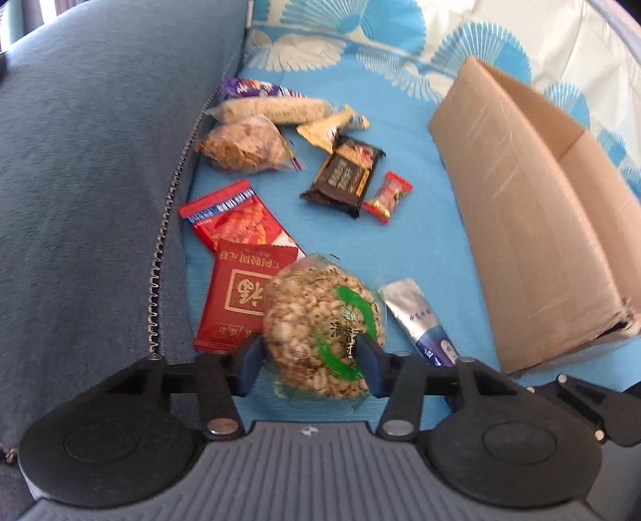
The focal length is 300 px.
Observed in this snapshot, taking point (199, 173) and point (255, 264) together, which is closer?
point (255, 264)

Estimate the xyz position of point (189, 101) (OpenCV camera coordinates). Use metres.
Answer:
(-0.098, -0.134, 0.197)

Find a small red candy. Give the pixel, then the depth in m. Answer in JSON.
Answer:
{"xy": [389, 196], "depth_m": 0.265}

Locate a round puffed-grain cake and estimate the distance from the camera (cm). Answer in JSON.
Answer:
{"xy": [321, 325], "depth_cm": 14.2}

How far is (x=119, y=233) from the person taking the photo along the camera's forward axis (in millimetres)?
124

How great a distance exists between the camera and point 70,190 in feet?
0.28

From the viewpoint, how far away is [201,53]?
0.20 metres

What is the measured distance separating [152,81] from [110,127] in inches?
2.13

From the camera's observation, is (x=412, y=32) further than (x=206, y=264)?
Yes

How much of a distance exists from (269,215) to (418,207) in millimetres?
154

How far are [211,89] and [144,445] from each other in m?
0.31

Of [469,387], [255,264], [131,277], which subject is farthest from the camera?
[255,264]

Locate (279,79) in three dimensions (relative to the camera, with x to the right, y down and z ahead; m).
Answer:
(-0.047, -0.273, 0.368)

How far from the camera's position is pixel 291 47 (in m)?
0.43

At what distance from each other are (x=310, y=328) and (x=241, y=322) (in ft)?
0.20

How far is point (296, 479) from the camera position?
0.05 meters

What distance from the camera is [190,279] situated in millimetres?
208

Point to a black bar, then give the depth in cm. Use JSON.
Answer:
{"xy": [343, 176], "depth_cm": 26.1}

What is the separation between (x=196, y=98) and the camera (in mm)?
213

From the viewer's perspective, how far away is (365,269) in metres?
0.24
